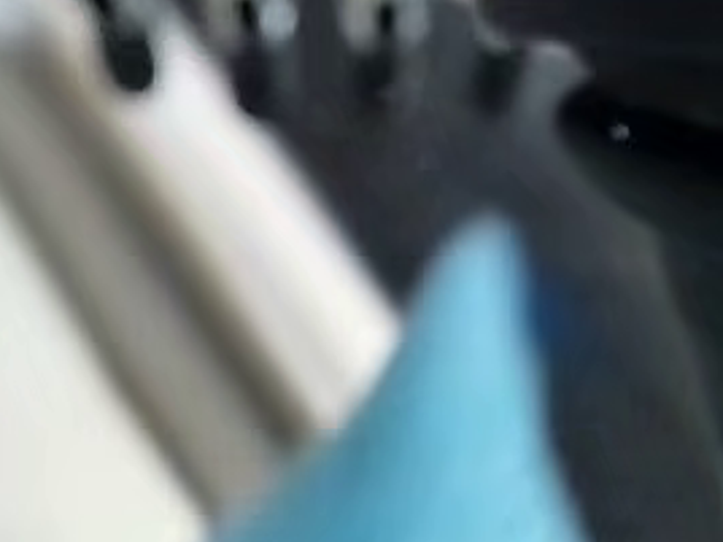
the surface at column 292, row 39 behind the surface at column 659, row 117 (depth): 7 centimeters
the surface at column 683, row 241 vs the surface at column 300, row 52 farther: the surface at column 300, row 52
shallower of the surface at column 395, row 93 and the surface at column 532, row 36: the surface at column 532, row 36
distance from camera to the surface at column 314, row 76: 15 centimeters
